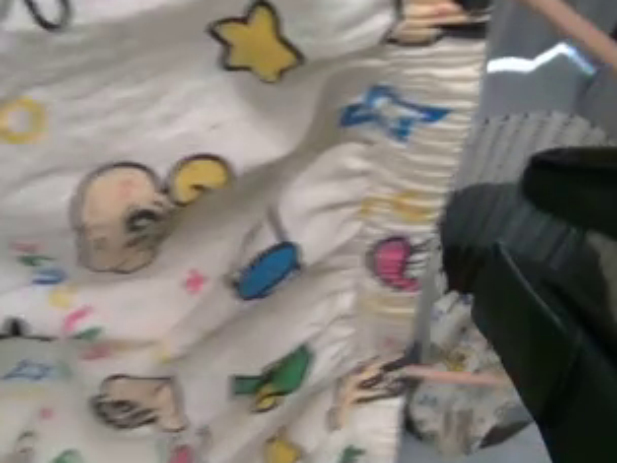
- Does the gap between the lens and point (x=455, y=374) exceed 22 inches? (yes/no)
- Yes
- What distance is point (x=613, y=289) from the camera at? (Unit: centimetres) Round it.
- 106 centimetres
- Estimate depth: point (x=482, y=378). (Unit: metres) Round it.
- 0.80 metres
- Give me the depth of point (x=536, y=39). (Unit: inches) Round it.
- 77 inches
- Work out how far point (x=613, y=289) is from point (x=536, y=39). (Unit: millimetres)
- 1096 millimetres
